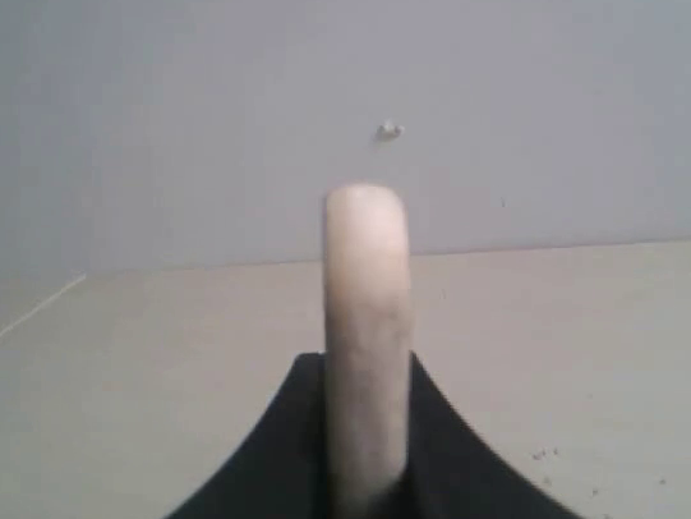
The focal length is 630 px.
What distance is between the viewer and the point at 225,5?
1.855 ft

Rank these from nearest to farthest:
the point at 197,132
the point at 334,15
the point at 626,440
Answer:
the point at 626,440 < the point at 334,15 < the point at 197,132

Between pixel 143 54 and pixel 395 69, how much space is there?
0.917ft

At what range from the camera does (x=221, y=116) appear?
2.085 feet

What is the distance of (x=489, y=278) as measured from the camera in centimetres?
52.6

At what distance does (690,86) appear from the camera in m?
0.43

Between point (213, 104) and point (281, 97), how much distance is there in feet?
0.28

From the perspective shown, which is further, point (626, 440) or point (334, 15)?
point (334, 15)

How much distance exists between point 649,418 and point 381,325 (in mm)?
314

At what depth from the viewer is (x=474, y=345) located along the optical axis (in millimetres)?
449

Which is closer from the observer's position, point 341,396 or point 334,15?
point 341,396

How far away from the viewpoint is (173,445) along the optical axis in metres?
0.46

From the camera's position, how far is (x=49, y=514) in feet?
1.42

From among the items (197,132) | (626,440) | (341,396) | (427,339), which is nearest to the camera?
(341,396)

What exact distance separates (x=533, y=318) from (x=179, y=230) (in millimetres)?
453

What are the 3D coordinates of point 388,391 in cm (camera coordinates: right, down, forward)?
(0.6, 1.7, 8.2)

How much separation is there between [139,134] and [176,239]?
13.3 cm

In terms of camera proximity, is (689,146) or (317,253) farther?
(317,253)

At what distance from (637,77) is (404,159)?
0.20 meters

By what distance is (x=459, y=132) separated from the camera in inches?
20.73

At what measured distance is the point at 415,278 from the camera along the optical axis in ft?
1.86

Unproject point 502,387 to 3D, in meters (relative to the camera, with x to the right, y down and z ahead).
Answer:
(0.098, 0.080, 0.399)

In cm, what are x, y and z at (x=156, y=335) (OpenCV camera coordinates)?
(-18.6, 7.5, 62.8)
